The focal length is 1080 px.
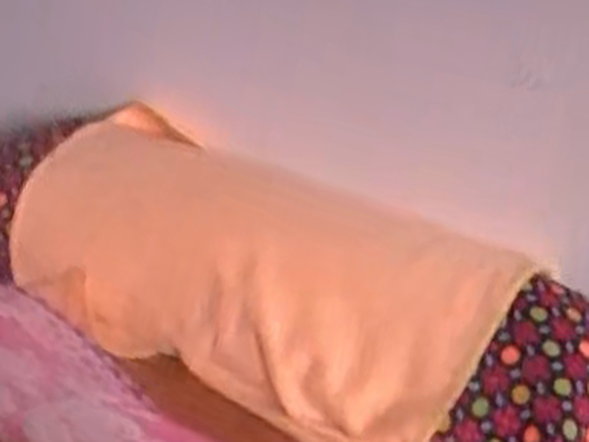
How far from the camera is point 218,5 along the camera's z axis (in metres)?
0.697

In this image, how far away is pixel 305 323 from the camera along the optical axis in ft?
1.848

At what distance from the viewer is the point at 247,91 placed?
740 mm

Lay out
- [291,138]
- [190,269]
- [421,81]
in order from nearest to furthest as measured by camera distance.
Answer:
[421,81], [190,269], [291,138]

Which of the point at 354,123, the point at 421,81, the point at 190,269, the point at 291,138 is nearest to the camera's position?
the point at 421,81

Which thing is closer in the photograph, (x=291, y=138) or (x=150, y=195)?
(x=150, y=195)

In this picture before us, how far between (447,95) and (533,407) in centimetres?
15.8

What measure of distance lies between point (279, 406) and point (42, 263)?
172 mm

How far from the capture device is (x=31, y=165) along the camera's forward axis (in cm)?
65.8

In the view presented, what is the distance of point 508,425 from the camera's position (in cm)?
50.4

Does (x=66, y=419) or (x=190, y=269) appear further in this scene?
(x=190, y=269)

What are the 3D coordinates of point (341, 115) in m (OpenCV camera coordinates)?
(0.029, -0.065, 0.662)

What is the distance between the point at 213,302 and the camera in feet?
1.910

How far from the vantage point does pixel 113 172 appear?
650mm

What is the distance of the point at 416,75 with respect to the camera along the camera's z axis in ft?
1.757

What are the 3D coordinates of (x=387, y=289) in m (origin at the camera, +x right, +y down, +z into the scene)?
(0.049, 0.036, 0.562)

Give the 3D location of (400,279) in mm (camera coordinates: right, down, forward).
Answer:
(55, 31, 565)

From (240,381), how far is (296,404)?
37mm

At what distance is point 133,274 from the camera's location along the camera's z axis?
620 mm

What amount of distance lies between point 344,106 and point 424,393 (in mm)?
202

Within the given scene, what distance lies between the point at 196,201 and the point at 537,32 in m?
0.284

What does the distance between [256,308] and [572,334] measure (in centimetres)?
16.1
